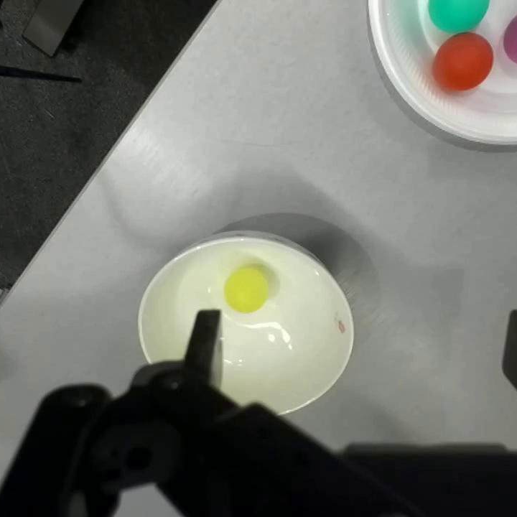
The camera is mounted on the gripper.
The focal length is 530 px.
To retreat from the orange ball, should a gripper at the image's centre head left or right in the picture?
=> left
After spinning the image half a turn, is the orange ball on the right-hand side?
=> no
